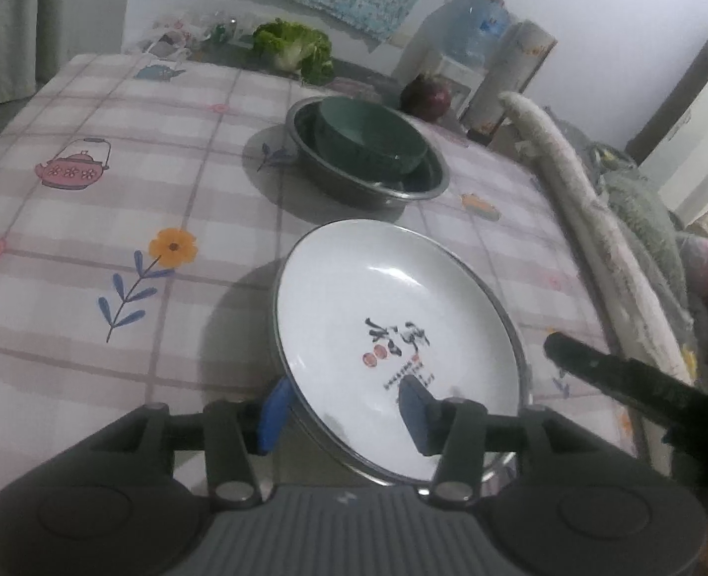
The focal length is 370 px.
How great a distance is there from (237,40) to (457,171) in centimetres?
57.6

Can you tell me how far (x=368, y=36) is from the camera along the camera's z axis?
68.40 inches

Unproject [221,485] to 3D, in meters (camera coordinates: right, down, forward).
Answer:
(-0.025, 0.038, 0.060)

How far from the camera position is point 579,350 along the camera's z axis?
0.659 feet

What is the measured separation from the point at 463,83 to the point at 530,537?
2108mm

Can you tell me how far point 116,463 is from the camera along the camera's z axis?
58mm

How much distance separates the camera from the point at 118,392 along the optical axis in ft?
0.570

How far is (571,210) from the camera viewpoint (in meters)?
0.582

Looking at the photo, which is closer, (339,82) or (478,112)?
(339,82)

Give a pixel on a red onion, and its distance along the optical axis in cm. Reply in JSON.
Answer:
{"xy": [426, 97], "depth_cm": 63.7}

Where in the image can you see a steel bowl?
(420, 188)

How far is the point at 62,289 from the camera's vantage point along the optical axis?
0.620 ft

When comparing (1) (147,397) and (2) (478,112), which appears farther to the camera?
(2) (478,112)

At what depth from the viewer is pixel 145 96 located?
1.114 ft

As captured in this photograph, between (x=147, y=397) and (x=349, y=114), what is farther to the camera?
(x=349, y=114)

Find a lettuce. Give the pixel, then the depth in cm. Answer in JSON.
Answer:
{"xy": [294, 47], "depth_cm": 56.0}

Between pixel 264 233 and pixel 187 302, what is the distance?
8.9 cm

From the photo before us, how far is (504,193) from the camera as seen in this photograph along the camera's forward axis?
515mm

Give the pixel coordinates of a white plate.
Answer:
[391,316]

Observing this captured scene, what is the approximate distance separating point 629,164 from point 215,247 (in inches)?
41.25

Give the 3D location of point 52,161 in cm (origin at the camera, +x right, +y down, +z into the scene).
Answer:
(-27.4, -11.9, 24.0)

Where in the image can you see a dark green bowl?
[367,134]
